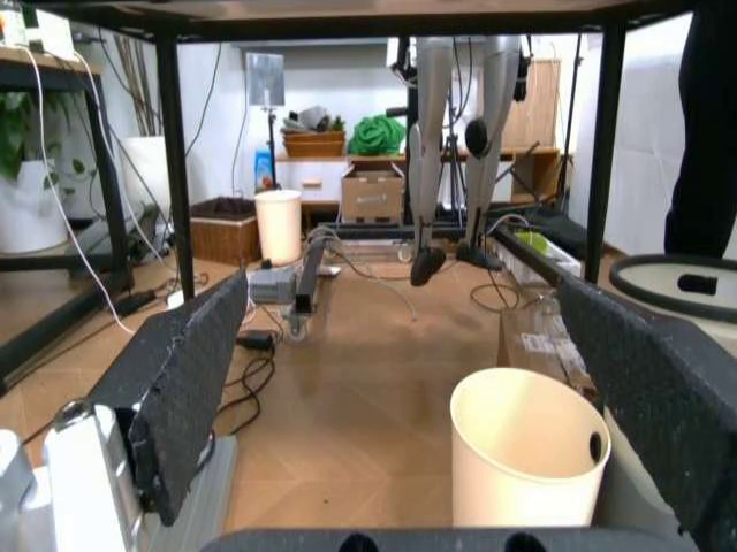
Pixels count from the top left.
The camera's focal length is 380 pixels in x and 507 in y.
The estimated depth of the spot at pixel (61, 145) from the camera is 2.4 m.
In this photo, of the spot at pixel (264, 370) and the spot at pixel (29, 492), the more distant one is the spot at pixel (264, 370).
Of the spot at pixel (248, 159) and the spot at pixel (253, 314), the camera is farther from the spot at pixel (248, 159).
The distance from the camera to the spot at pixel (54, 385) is 1.1 m.
